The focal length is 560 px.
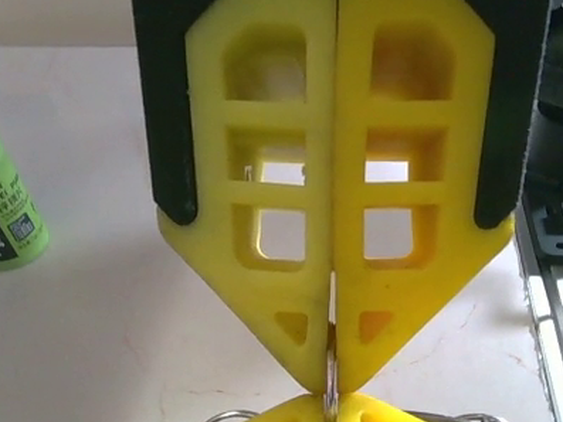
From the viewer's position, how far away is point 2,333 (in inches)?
15.09

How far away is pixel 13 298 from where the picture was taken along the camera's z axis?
40.6cm

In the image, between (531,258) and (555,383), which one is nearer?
(555,383)

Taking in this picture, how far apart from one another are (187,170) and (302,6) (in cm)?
2.6

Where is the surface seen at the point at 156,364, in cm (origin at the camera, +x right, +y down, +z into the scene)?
(-7.7, 9.6, 35.3)

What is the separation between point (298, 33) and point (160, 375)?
12.29 inches

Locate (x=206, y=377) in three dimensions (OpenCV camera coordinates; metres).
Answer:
(-0.045, 0.102, 0.343)

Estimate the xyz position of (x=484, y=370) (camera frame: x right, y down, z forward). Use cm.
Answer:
(12.2, 9.6, 32.6)

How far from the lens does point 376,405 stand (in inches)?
3.29

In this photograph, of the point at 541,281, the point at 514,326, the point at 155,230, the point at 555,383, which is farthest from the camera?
the point at 155,230

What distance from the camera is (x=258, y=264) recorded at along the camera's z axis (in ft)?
0.271

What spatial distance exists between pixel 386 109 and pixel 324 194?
0.014 m

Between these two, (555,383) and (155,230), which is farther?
(155,230)

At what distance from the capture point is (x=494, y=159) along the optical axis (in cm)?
7.2

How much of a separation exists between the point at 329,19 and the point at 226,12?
13 mm

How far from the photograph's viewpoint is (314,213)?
3.02 inches

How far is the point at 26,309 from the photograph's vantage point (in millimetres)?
397

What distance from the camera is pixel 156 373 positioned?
34.9 cm

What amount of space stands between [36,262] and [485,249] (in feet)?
1.353

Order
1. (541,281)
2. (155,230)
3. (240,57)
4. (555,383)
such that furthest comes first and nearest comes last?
(155,230)
(541,281)
(555,383)
(240,57)

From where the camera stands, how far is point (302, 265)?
0.081m

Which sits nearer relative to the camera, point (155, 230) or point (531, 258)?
point (531, 258)

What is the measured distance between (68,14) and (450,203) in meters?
0.802
